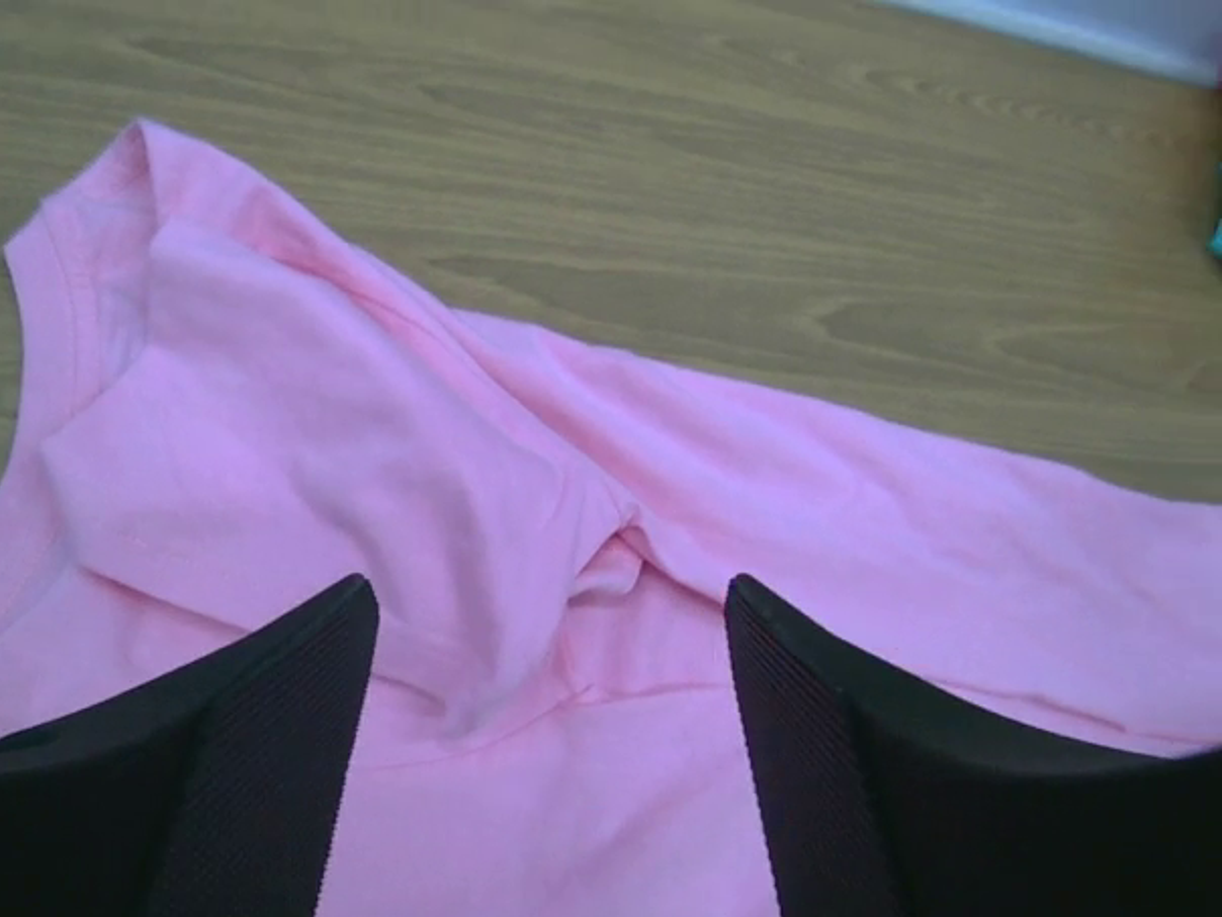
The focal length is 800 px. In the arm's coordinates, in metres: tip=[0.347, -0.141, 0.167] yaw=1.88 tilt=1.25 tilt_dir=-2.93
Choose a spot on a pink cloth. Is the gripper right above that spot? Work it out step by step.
Pink cloth: at (262, 420)
Where the gripper would land: (450, 685)
Error right in the picture ≈ -0.074 m
Error up in the picture ≈ 0.092 m
Picture right, in the arm's axes = (cos(yaw), sin(yaw)) = (cos(1.88), sin(1.88)) = (-0.304, 0.953)
Picture up, in the arm's axes = (-sin(yaw), cos(yaw)) = (-0.953, -0.304)
Move = error right × picture right + error up × picture up = -0.074 × (-0.304, 0.953) + 0.092 × (-0.953, -0.304) = (-0.065, -0.098) m
Target = tip + move = (0.347, -0.141) + (-0.065, -0.098) = (0.282, -0.239) m
Distance to move = √((-0.065)² + (-0.098)²) = 0.118 m
Lined up (within 0.02 m)? 0.118 ≥ 0.02, so no
